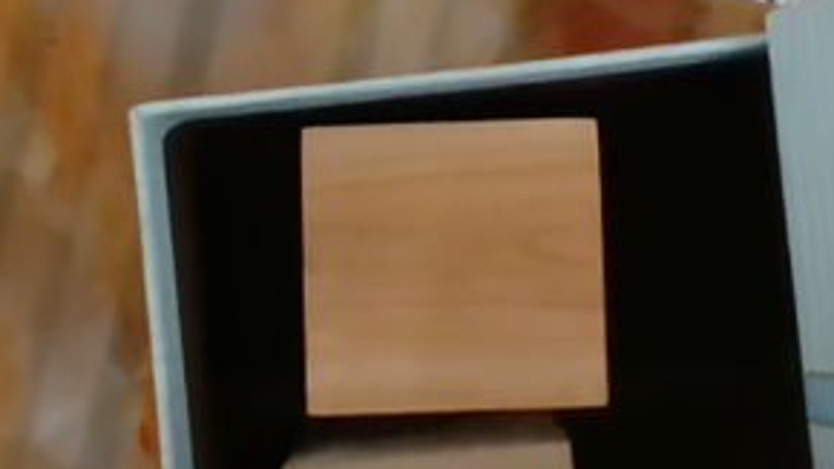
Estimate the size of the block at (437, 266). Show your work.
True span ~ 5.9 cm
Edge pixels: (305, 271), (601, 262)
Span in the image = sqrt((601 - 305)**2 + (271 - 262)**2) = 296 px
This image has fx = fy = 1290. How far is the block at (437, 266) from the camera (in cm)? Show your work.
Depth = focal length * true span / span in the image = 1290 * 5.9 / 296 = 25.7 cm
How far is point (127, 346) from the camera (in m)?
0.32
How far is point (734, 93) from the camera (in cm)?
26.1
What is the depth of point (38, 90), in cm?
32.4
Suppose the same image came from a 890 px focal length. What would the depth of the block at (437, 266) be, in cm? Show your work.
Depth = focal length * true span / span in the image = 890 * 5.9 / 296 = 17.7 cm
